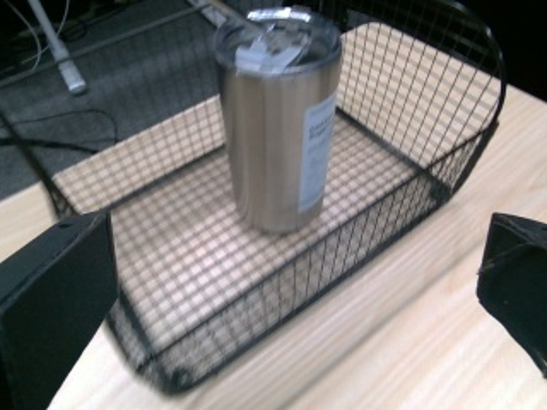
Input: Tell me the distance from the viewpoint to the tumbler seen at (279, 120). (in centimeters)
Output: 26.1
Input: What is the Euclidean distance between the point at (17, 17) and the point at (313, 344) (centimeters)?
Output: 204.5
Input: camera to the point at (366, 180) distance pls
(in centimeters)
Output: 40.1
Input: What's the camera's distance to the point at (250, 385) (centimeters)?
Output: 28.0
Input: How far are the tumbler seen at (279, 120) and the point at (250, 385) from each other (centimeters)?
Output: 19.9
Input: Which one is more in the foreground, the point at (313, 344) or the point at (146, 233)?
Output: point at (313, 344)
